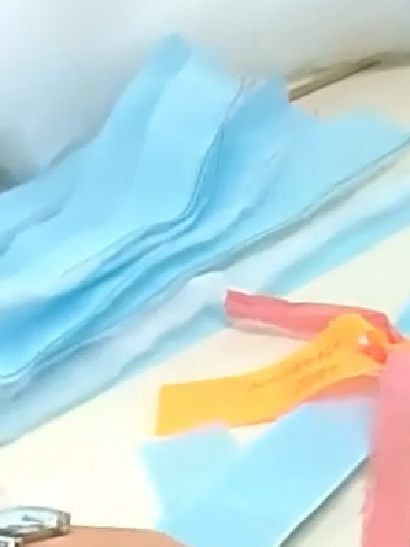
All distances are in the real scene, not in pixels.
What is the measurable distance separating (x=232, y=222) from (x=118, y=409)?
5.30 inches

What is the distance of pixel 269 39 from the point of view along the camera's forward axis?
668 mm

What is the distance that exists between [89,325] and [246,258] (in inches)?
3.63

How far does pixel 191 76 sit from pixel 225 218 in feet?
0.357

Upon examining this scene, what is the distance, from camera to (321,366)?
1.300ft

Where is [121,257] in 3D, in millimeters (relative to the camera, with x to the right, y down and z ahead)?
(-44, -8, 493)

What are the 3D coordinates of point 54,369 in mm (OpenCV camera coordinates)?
(-72, 46, 440)

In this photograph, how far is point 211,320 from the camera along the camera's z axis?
1.508 feet

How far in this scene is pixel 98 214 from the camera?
53.8 cm

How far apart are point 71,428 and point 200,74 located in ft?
0.820

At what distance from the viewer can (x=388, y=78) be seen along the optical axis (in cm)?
68.7

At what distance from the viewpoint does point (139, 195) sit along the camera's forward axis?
53.5cm

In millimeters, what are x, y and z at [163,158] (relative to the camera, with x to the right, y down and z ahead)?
(-23, -65, 538)

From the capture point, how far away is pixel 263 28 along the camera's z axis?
667mm

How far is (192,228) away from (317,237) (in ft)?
0.226

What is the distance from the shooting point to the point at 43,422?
0.424 meters

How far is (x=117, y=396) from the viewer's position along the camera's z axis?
434mm
